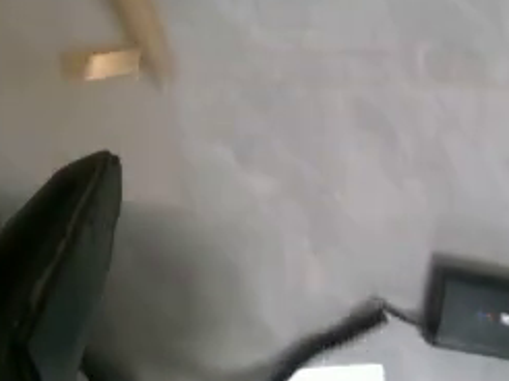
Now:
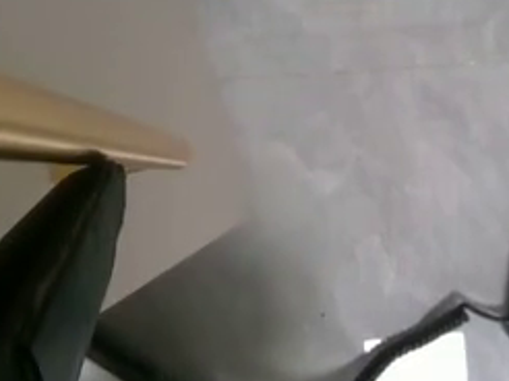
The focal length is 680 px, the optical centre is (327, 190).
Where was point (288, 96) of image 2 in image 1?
[229, 99]
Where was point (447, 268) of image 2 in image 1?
[370, 272]
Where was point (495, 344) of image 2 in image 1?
[411, 347]
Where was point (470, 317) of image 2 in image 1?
[389, 320]
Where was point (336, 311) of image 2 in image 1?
[261, 309]
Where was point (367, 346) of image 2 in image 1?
[288, 343]
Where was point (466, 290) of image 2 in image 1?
[386, 294]
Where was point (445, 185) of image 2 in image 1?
[373, 194]
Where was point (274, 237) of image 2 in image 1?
[206, 233]
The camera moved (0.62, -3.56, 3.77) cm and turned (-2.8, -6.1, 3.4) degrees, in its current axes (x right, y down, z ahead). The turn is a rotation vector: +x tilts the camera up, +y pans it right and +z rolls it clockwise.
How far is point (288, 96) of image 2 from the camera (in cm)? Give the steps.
Same point in image 1: (229, 99)
Lens distortion: small
Corrected for the turn = (229, 99) rotated by (2.8, 6.1, -3.4) degrees = (295, 70)
Disparity in y = 70 − 96 = -26 px
Pixels from centre = 70 − 190 = -120 px
Depth = (focal length × move down − pixels from centre × move ahead) / disparity = (680 × (-3.56) − (-120) × 3.77) / (-26) = (-2420.8 − (-452.4)) / (-26) = -1968.4 / (-26) = 75.7 cm
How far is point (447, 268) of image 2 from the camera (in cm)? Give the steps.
Same point in image 1: (370, 272)
Lens distortion: small
Corrected for the turn = (370, 272) rotated by (2.8, 6.1, -3.4) degrees = (447, 234)
Disparity in y = 234 − 268 = -34 px
Pixels from centre = 234 − 190 = 44 px
Depth = (focal length × move down − pixels from centre × move ahead) / disparity = (680 × (-3.56) − 44 × 3.77) / (-34) = (-2420.8 − 165.88) / (-34) = -2586.68 / (-34) = 76.1 cm
